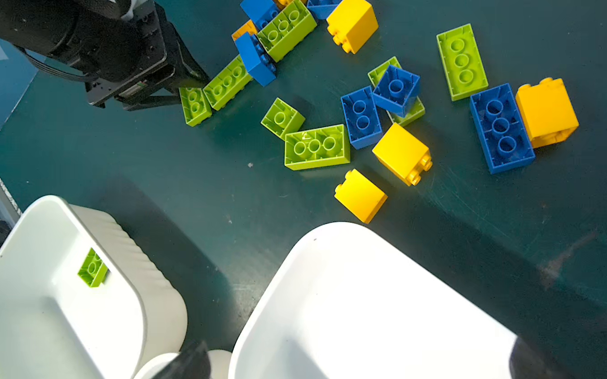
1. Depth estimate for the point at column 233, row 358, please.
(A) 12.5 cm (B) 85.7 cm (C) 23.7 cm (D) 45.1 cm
(C)
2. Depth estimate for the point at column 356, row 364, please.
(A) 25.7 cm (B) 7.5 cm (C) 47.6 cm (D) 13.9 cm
(A)
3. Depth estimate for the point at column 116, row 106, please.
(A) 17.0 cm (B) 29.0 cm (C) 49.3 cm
(C)
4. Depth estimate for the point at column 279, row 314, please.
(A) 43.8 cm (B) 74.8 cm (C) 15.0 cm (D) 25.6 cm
(D)
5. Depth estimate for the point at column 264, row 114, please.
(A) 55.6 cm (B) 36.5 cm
(B)
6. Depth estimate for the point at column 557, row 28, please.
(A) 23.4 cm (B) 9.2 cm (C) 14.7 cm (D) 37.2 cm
(A)
